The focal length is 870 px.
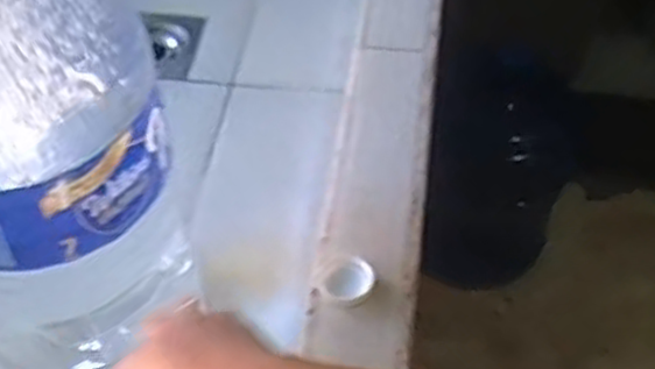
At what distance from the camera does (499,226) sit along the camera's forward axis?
4.623 feet

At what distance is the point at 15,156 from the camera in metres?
0.469

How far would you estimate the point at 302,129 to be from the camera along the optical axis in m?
0.823

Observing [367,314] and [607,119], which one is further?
[607,119]

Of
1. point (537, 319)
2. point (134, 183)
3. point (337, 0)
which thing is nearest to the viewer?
point (134, 183)

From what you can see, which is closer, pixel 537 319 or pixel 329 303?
pixel 329 303

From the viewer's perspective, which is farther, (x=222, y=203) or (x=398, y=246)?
(x=222, y=203)

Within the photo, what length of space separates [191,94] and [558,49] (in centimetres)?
87.1

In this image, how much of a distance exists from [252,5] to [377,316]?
431 mm

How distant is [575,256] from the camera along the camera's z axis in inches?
64.06

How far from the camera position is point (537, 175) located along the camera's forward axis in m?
1.430

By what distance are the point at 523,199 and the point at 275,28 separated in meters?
0.651

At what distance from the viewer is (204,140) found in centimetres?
84.0

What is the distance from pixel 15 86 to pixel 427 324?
1.086 m

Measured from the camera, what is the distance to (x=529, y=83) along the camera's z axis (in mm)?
1487

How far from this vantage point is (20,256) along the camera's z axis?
48.7cm

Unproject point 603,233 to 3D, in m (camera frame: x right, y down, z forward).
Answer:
(0.516, 0.092, 1.645)

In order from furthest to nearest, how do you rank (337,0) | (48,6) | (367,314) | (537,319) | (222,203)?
(537,319) > (337,0) > (222,203) > (367,314) > (48,6)

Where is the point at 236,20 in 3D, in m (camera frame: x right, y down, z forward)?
(-0.098, -0.175, 0.925)

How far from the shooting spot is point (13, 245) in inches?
18.86

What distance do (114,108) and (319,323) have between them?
0.803 feet

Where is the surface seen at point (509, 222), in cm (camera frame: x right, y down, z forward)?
(29.4, 6.2, 141.4)

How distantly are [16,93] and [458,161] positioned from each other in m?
0.976
